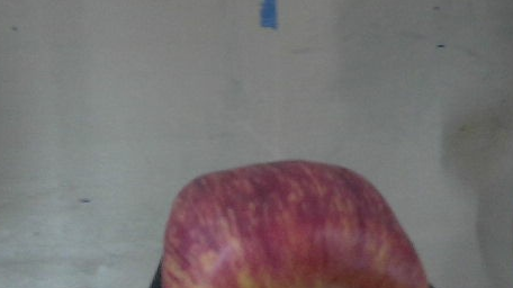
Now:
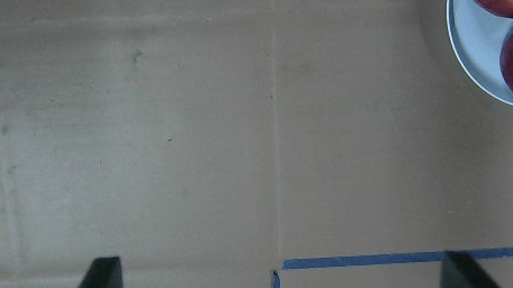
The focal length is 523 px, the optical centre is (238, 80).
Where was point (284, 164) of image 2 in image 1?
out of view
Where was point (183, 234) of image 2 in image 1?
out of view
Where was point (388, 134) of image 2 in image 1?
out of view
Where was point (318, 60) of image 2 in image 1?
out of view
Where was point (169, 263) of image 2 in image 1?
out of view
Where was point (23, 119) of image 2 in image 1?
out of view
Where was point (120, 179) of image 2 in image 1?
out of view
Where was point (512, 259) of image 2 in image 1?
out of view
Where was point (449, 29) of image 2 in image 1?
out of view
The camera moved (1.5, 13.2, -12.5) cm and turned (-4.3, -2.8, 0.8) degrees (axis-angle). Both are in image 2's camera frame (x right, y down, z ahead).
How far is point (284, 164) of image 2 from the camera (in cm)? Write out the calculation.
Same point in image 1: out of view, so can't triangulate
Depth by eye: about 48.5 cm
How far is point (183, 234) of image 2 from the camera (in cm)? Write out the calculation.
Same point in image 1: out of view, so can't triangulate
Depth by eye: about 49.5 cm
